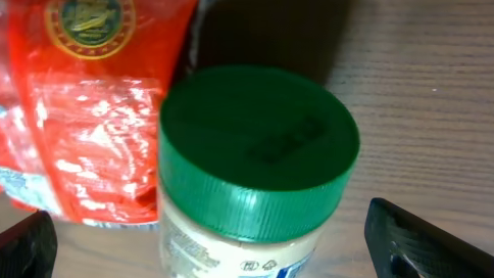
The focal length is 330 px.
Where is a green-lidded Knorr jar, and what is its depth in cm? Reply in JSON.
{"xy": [260, 134], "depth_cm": 10.3}
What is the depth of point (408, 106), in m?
0.138
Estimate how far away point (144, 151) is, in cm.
13.3
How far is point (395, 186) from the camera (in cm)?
16.6
